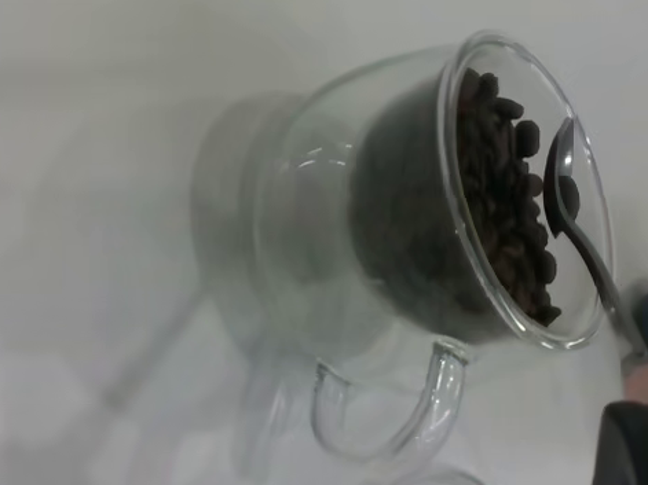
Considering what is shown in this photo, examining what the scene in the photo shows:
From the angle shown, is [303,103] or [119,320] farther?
[303,103]

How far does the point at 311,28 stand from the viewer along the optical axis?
1.002 ft

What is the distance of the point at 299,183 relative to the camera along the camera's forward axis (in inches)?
10.87

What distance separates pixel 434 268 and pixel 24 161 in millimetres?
104

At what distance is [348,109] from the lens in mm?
309

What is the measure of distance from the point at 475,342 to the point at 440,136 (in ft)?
0.189

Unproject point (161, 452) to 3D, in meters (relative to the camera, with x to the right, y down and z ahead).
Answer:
(-0.042, 0.054, 0.217)

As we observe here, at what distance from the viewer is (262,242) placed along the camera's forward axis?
0.857 feet

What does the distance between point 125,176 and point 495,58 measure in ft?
0.354

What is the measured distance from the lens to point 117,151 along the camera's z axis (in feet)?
0.758

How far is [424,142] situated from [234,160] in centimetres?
7.2

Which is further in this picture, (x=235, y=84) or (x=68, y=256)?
(x=235, y=84)

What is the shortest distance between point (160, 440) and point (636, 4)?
48.9cm

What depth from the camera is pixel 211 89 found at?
0.859 feet

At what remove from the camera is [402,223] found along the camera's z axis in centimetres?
21.9

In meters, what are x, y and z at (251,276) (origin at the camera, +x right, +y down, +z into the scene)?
(-0.022, 0.010, 0.255)

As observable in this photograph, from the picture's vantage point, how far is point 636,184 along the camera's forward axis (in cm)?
50.2

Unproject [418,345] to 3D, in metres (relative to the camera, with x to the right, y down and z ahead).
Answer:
(0.035, 0.038, 0.307)

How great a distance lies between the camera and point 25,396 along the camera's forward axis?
0.196 m

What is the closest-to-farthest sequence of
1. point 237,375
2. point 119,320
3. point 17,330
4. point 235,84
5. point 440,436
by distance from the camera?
point 17,330 < point 119,320 < point 237,375 < point 235,84 < point 440,436

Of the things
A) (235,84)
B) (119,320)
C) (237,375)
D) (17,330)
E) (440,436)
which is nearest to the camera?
(17,330)

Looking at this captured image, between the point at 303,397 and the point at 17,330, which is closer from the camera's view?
the point at 17,330

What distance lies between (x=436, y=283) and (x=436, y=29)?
0.617 feet
